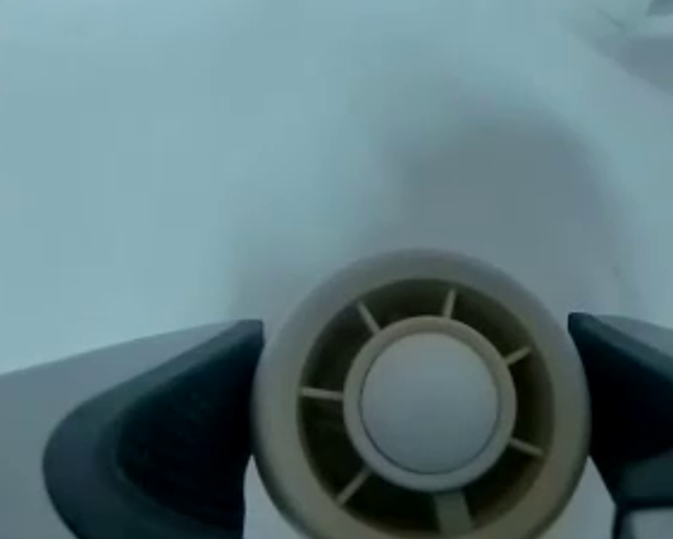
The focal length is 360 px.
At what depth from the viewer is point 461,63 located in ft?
0.623

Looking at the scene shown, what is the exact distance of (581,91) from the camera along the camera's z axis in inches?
6.98

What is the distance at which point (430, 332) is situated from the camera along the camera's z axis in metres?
0.087

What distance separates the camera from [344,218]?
152 mm

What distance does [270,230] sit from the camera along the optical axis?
15.2cm

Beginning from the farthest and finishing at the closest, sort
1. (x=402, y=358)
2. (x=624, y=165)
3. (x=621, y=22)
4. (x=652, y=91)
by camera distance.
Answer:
(x=621, y=22) > (x=652, y=91) > (x=624, y=165) > (x=402, y=358)

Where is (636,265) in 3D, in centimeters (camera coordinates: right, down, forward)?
(13.3, 0.8, 13.3)

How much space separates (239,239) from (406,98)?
0.372 feet

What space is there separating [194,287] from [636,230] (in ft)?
0.650

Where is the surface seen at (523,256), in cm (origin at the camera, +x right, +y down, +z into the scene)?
(7.7, -0.2, 14.0)

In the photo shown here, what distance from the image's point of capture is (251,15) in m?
0.215

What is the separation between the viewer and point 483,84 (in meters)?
0.181

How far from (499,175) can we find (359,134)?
0.073 meters

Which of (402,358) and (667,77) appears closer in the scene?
(402,358)

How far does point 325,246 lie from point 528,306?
0.084 meters

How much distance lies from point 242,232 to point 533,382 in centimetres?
11.8

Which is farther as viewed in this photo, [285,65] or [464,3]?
[464,3]

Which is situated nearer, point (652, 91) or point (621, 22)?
point (652, 91)

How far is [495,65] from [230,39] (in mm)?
177

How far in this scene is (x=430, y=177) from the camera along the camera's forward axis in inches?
6.22

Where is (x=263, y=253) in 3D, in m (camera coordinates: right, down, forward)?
(-0.029, -0.006, 0.148)

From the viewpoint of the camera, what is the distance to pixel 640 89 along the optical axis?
17.7 cm

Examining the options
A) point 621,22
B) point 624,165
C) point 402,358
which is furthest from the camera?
point 621,22
